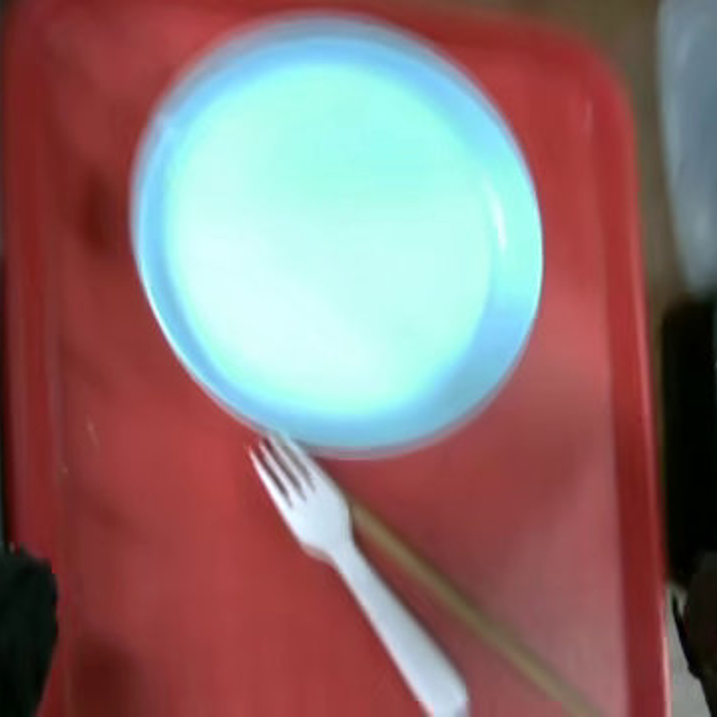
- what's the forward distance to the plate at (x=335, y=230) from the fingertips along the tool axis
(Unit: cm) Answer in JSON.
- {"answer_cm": 21.9}
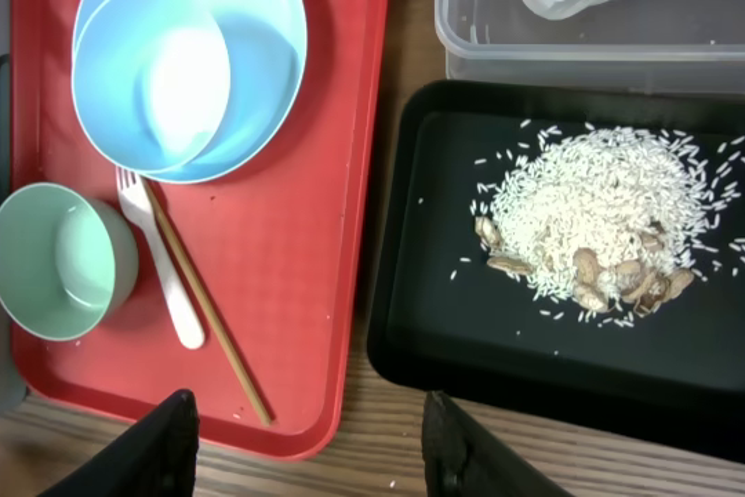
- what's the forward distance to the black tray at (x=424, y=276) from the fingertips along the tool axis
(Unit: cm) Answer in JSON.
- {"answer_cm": 19.9}
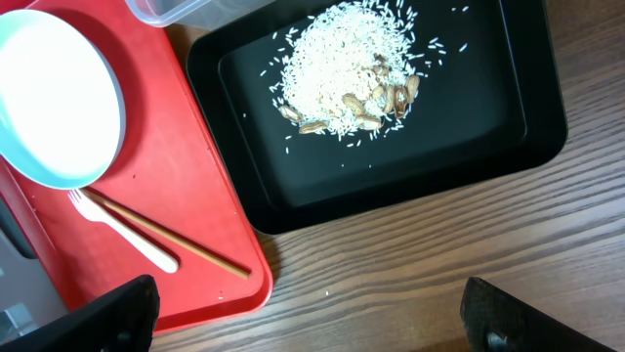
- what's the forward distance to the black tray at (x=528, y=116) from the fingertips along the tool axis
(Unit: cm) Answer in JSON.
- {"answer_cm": 19.0}
